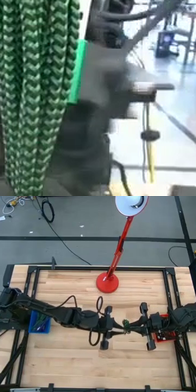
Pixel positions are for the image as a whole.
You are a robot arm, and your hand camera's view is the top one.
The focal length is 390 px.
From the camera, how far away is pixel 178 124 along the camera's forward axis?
421.3 cm

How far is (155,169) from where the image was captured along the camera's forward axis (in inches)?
124.02

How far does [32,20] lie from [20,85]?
0.048ft

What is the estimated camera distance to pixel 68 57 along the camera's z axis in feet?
0.294

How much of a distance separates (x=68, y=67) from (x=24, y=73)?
10 millimetres

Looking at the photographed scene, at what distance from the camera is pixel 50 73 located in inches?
3.49

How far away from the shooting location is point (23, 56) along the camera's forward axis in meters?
0.087

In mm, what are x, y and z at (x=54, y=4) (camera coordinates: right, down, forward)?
(-10, -20, 86)

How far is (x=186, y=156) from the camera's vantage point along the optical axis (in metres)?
3.437

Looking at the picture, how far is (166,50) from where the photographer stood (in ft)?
20.722

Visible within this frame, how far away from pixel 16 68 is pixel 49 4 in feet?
0.051

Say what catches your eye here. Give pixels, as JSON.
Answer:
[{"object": "green braided cable", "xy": [30, 94]}]

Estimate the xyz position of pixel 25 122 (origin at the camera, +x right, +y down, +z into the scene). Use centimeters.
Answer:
(-1.6, 0.6, 8.8)

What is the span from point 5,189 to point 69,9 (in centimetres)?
4.5

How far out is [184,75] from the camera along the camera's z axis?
609.3cm
